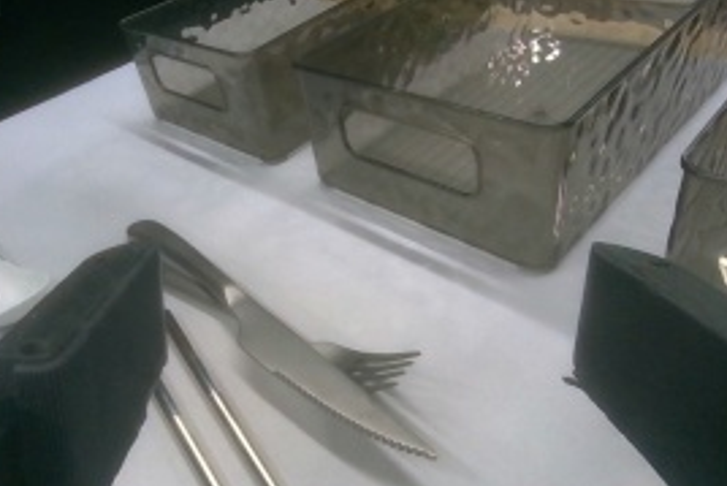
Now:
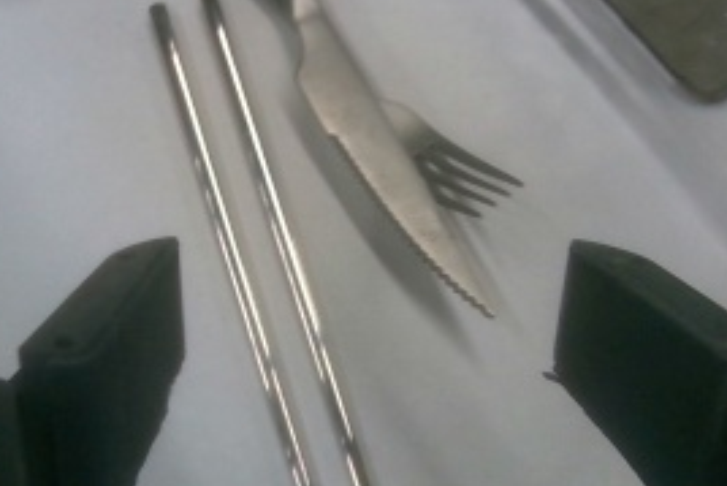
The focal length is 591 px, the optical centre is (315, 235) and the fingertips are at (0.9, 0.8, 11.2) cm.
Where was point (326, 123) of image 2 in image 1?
[267, 364]
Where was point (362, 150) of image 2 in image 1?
[299, 375]
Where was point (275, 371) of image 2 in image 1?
out of view
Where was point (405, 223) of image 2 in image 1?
[344, 413]
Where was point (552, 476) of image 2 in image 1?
out of view
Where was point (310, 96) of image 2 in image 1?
[251, 350]
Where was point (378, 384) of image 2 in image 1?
out of view
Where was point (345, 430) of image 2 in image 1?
out of view
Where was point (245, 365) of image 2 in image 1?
out of view
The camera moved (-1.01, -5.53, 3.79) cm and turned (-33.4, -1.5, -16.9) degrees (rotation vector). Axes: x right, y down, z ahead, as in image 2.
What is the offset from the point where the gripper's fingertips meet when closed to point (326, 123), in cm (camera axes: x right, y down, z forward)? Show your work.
In image 1: (267, 364)
Lens distortion: small
Corrected for the turn = (267, 364) rotated by (33.4, 1.5, 16.9) degrees = (297, -6)
Disparity in y = -6 - 123 = -129 px
Pixels from centre = -6 - 235 = -241 px
Depth = (focal length × move down - pixels from centre × move ahead) / disparity = (591 × (-5.53) - (-241) × 3.79) / (-129) = (-3268.23 - (-913.39)) / (-129) = -2354.84 / (-129) = 18.3 cm
Right of the camera = (x - centre x) × depth / focal length = (326 - 315) × 18.3 / 591 = 0.3 cm
Down from the camera = (y - centre y) × depth / focal length = (123 - 235) × 18.3 / 591 = -3.5 cm
From the fingertips = (right, down, depth) - fingertips = (0.3, -3.5, 18.3) - (0.9, 0.8, 11.2) = (-0.6, -4.3, 7.1) cm
Would the fingertips close on that exact spot? no
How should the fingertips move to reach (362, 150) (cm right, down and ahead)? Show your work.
In image 1: (299, 375)
Lens distortion: small
Corrected for the turn = (299, 375) rotated by (33.4, 1.5, 16.9) degrees = (326, 15)
Disparity in y = 15 - 150 = -135 px
Pixels from centre = 15 - 235 = -220 px
Depth = (focal length × move down - pixels from centre × move ahead) / disparity = (591 × (-5.53) - (-220) × 3.79) / (-135) = (-3268.23 - (-833.8)) / (-135) = -2434.43 / (-135) = 18.0 cm
Right of the camera = (x - centre x) × depth / focal length = (362 - 315) × 18.0 / 591 = 1.4 cm
Down from the camera = (y - centre y) × depth / focal length = (150 - 235) × 18.0 / 591 = -2.6 cm
From the fingertips = (right, down, depth) - fingertips = (1.4, -2.6, 18.0) - (0.9, 0.8, 11.2) = (0.5, -3.4, 6.8) cm
Would the fingertips close on that exact spot? no
